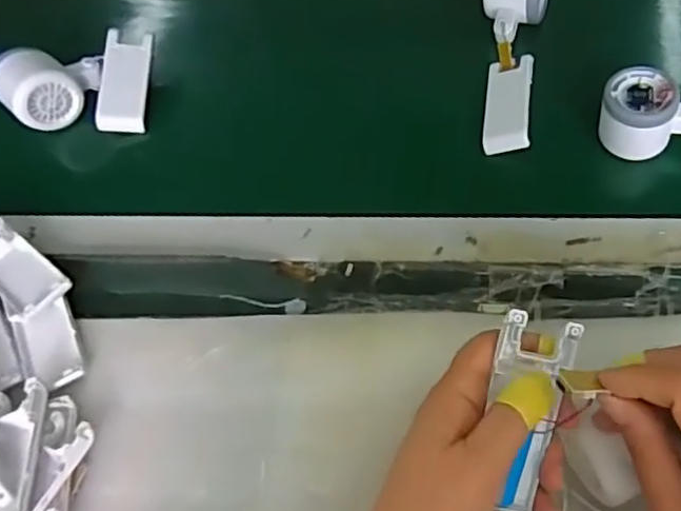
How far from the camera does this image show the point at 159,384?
48.3 cm

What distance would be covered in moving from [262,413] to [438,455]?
0.192 meters

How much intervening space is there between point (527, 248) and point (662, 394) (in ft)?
0.766

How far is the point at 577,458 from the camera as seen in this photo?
0.319 metres

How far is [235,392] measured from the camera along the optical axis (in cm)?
46.3

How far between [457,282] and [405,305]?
0.138 feet

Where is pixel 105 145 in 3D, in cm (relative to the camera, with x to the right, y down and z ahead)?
(-21.7, -10.7, 69.4)

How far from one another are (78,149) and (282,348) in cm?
33.9

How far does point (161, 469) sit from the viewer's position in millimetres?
455

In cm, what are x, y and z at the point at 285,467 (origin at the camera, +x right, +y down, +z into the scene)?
(-2.9, 13.4, 42.4)

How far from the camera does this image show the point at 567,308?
1.429 ft

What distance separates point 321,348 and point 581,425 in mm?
198

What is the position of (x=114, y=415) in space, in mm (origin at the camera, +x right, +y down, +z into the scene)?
(-145, 109, 480)

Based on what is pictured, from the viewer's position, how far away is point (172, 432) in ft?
1.519

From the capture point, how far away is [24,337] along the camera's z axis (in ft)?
1.699

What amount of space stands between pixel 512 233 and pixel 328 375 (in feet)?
0.572

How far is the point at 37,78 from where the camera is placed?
62.6 centimetres

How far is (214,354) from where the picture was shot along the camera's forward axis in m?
0.485
